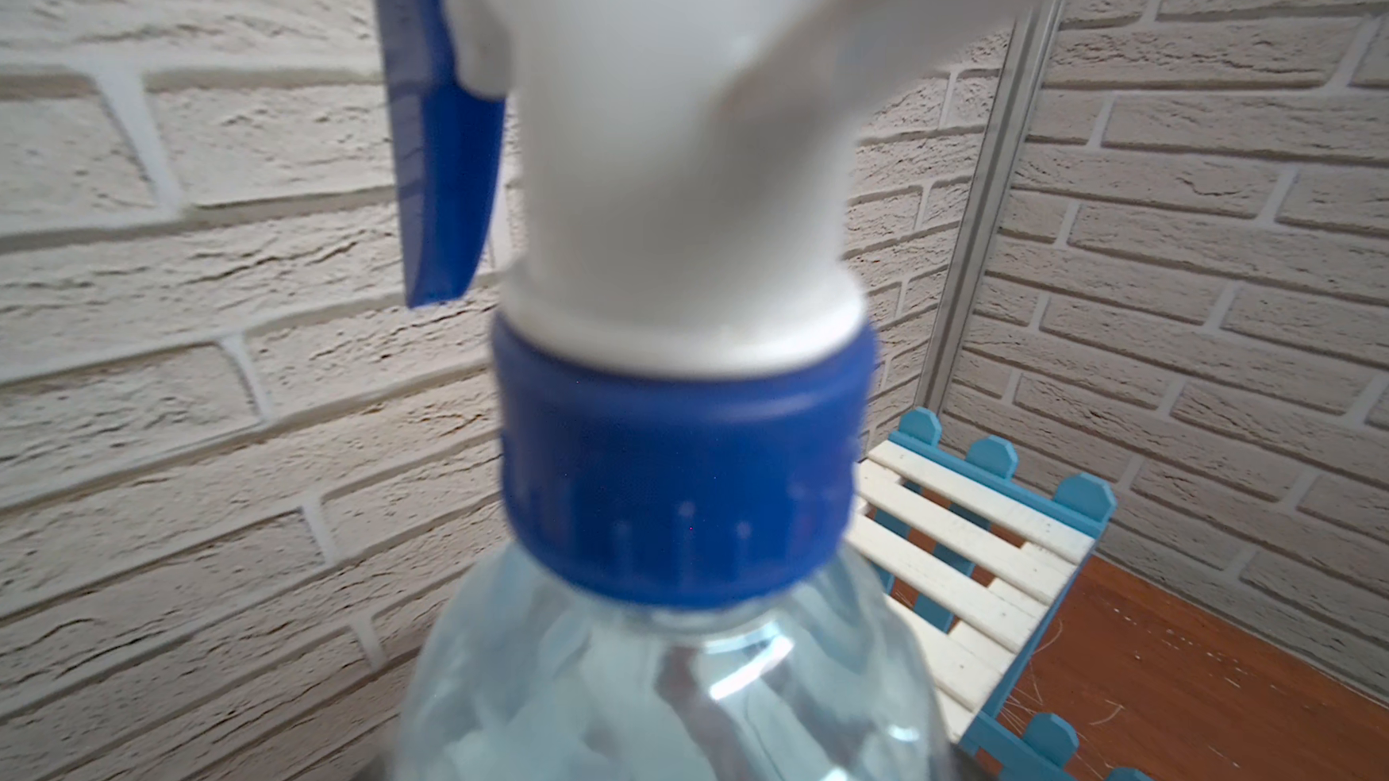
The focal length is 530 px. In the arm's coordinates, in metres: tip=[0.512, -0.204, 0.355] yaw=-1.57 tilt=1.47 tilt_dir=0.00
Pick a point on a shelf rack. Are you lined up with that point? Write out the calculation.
Shelf rack: pixel (969, 549)
Spot straight below the gripper: (671, 764)
Error right in the picture ≈ 0.118 m
Error up in the picture ≈ 0.109 m
Picture right, in the arm's axes = (cos(yaw), sin(yaw)) = (cos(-1.57), sin(-1.57)) = (0.001, -1.000)
Picture up, in the arm's axes = (-sin(yaw), cos(yaw)) = (1.000, 0.001)
Move = error right × picture right + error up × picture up = 0.118 × (0.001, -1.000) + 0.109 × (1.000, 0.001) = (0.109, -0.118) m
Target = tip + move = (0.512, -0.204) + (0.109, -0.118) = (0.621, -0.322) m
Distance to move = √(0.109² + (-0.118)²) = 0.161 m
Lined up (within 0.02 m)? 0.161 ≥ 0.02, so no
